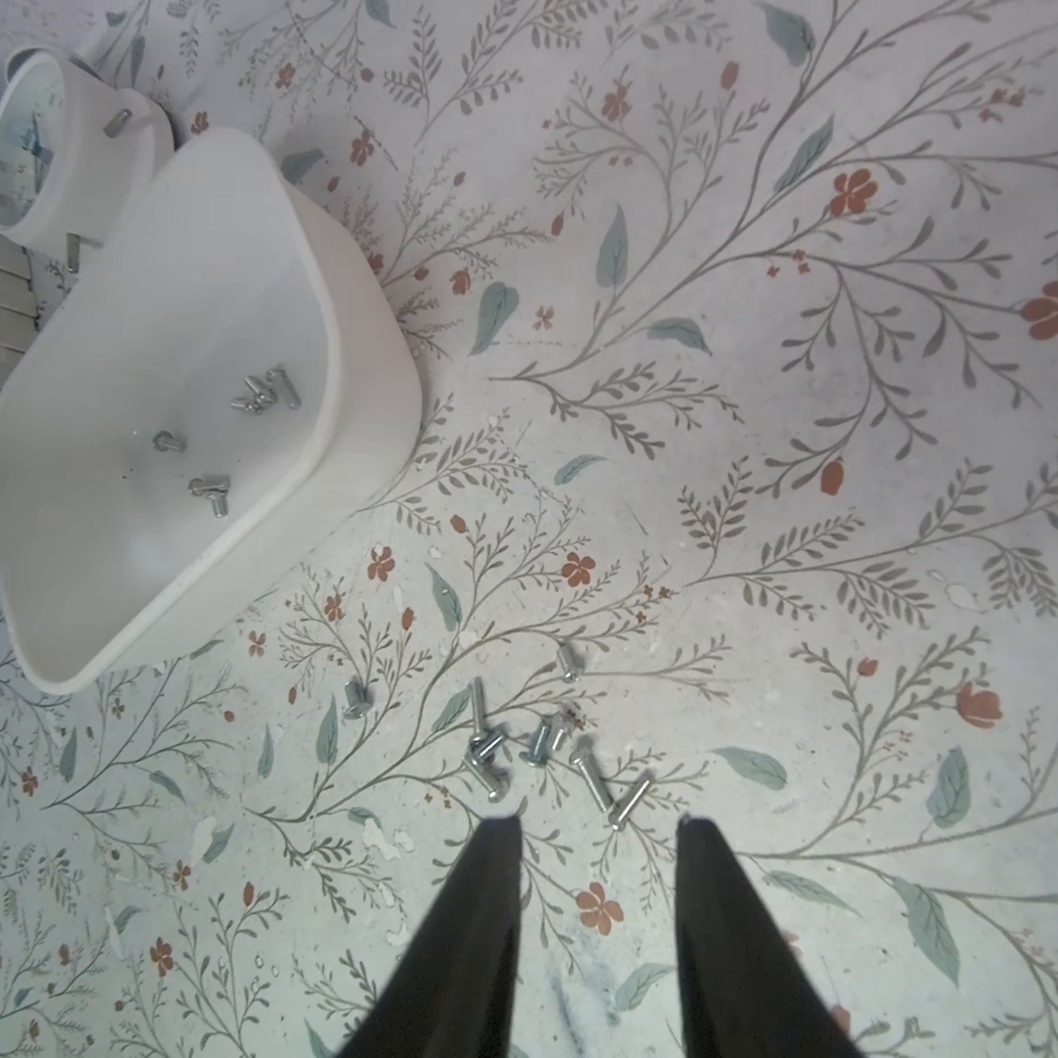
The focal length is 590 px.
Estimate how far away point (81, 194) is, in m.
0.334
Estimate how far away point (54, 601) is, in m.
0.312
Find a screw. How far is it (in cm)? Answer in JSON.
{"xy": [640, 787], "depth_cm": 22.4}
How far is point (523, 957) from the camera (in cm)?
24.4
